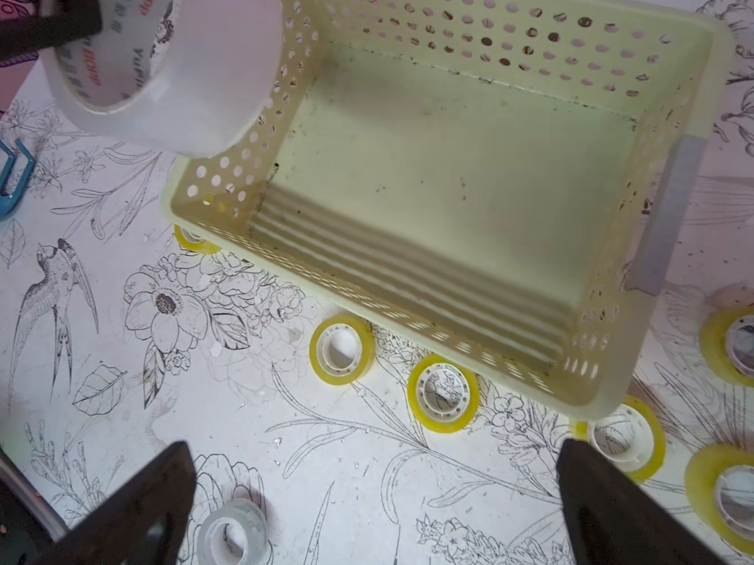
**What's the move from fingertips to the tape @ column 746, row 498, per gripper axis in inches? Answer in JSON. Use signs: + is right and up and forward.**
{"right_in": 8.6, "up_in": -5.4, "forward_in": 3.1}

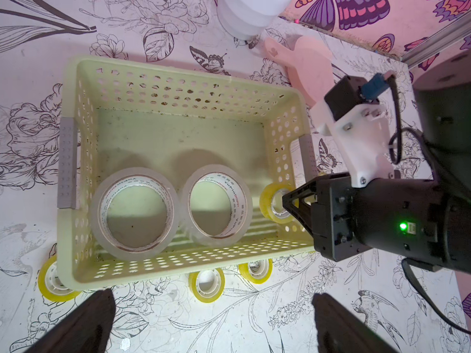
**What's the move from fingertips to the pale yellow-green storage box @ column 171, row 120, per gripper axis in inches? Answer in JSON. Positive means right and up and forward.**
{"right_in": -2.5, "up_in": 1.0, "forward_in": 10.4}

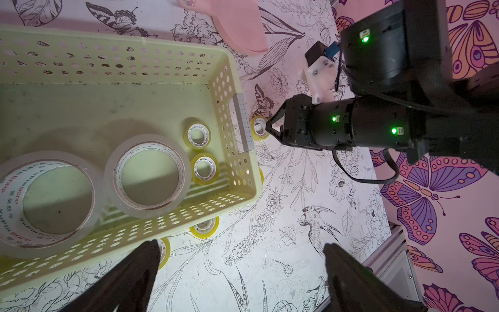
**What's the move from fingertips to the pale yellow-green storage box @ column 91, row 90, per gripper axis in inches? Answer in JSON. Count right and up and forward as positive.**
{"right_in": -8.2, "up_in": 2.0, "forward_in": 7.5}

